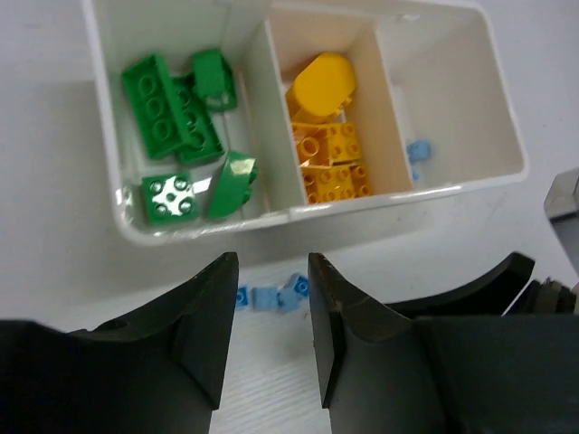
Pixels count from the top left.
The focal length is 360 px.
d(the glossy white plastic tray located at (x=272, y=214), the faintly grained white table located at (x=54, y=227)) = 0.144 meters.
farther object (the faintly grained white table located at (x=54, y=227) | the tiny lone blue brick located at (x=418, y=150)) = The tiny lone blue brick.
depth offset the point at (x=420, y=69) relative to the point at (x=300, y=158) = 0.075 meters.
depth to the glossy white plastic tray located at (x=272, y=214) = 0.186 meters.
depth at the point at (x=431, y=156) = 0.328 meters.
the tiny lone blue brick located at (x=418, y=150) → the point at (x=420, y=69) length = 0.075 meters.
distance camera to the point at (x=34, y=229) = 0.216 meters.
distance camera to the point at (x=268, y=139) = 0.250 meters.
